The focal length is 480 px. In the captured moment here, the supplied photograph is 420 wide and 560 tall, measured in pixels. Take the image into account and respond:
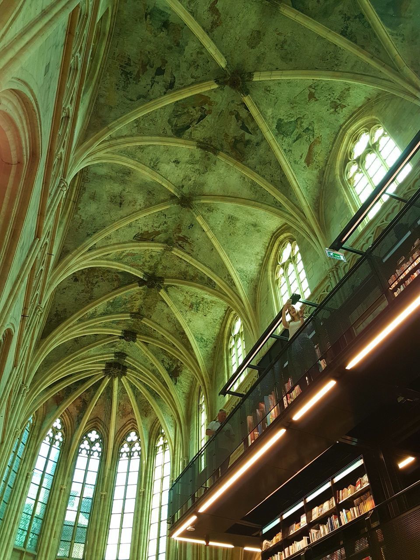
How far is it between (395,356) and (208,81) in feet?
35.8

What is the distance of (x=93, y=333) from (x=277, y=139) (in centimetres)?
1130

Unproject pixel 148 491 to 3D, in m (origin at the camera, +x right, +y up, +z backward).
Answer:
(-2.75, -9.49, -21.52)

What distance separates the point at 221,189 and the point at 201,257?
2890mm

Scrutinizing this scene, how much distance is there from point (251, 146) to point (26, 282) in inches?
348

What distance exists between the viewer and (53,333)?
1889cm

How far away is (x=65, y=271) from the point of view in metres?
16.3

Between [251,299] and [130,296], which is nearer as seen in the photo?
[251,299]

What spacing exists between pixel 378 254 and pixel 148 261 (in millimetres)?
13304

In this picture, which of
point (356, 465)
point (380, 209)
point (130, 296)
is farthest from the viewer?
point (130, 296)

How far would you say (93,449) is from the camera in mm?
23422

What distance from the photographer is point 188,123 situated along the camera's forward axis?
51.0 feet

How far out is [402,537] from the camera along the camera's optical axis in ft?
20.4

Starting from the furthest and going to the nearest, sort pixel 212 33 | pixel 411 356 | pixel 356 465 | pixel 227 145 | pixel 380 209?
pixel 227 145, pixel 212 33, pixel 380 209, pixel 356 465, pixel 411 356

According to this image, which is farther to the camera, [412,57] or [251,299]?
[251,299]

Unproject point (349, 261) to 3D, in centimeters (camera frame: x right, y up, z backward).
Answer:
(345, 45, -1189)

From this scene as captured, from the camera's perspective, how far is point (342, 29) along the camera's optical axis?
12742 millimetres

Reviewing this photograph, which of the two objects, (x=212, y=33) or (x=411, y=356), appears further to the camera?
(x=212, y=33)

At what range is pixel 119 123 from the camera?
14141mm

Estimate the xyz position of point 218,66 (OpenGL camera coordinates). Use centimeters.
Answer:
(24, 633, -1423)

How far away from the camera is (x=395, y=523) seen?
6344mm

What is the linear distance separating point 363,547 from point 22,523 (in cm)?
1688

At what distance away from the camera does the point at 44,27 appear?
20.9 feet
